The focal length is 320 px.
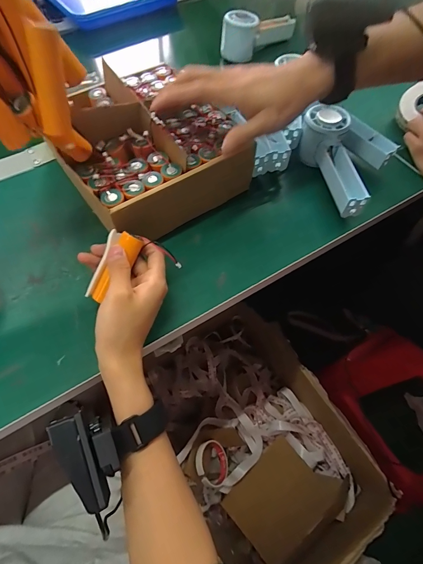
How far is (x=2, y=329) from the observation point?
0.322 metres

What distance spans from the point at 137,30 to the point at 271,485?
98.8cm

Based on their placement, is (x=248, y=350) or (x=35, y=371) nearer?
(x=35, y=371)

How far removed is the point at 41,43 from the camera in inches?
9.02

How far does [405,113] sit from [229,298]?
399mm

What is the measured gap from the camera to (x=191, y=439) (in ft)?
2.178

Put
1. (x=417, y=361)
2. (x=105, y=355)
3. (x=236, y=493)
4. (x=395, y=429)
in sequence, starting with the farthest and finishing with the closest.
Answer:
1. (x=395, y=429)
2. (x=236, y=493)
3. (x=417, y=361)
4. (x=105, y=355)

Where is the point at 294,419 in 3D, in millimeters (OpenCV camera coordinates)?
(193, 321, 747)

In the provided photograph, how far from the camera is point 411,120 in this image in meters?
0.458

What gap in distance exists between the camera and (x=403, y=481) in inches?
28.16

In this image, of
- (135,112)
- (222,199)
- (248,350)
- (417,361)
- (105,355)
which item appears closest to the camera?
(105,355)

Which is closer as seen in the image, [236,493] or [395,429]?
[236,493]

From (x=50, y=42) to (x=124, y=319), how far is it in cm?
21.2

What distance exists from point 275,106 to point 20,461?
56.0 centimetres

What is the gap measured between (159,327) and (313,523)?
22.20 inches

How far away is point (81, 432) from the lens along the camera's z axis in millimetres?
244

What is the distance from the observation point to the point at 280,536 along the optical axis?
2.041ft

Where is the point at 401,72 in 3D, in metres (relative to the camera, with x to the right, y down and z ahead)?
(0.201, -0.222, 0.339)

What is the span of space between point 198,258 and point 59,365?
17.9 cm

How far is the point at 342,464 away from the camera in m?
0.734

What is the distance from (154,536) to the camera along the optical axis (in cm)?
24.5

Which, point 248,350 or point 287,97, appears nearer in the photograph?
point 287,97

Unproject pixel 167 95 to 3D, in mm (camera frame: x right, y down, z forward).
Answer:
(-43, -181, 311)
